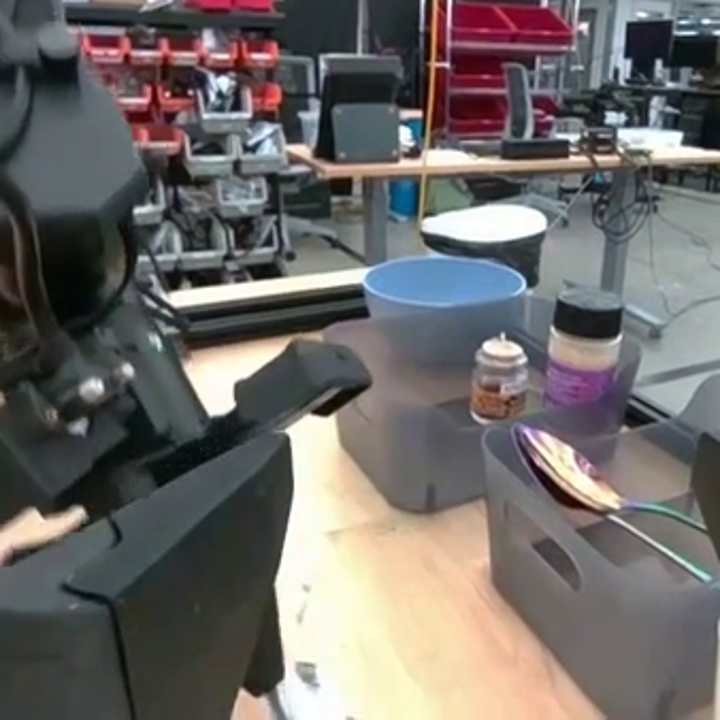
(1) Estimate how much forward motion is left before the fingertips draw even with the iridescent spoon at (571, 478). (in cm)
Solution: It's 21.8cm.
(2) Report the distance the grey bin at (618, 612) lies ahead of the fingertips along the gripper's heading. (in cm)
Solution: 12.0cm in the pointing direction.
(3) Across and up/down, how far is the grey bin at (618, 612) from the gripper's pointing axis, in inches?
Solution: The sideways and vertical offset from the gripper's axis to the grey bin at (618, 612) is 2.6in to the right and 5.5in down.
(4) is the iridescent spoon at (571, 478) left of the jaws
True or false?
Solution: false
